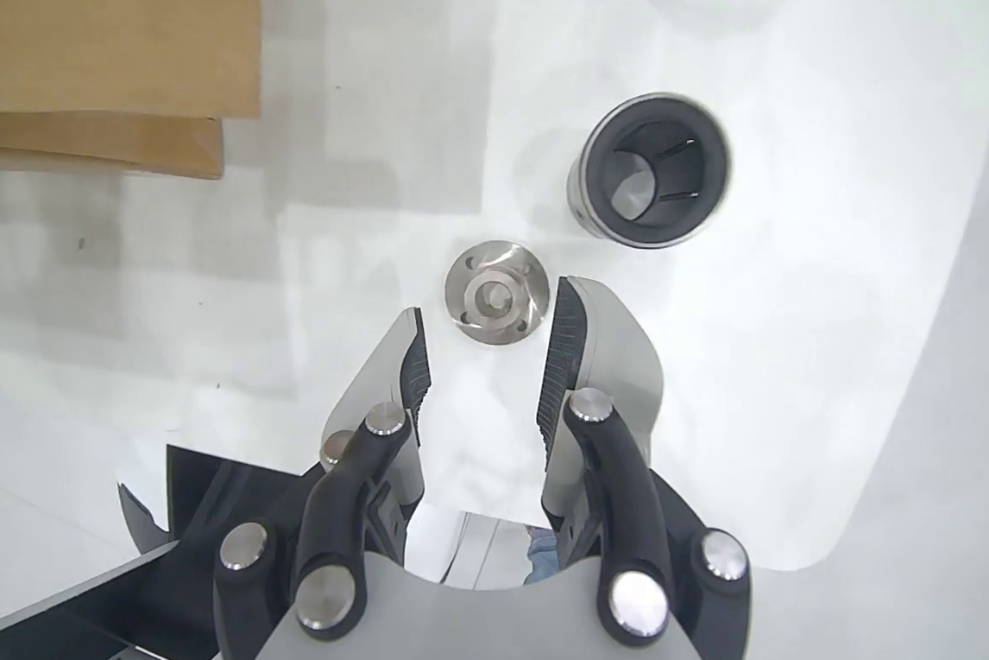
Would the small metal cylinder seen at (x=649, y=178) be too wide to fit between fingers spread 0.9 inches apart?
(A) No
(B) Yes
(B) Yes
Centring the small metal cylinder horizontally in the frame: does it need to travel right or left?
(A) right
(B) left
(B) left
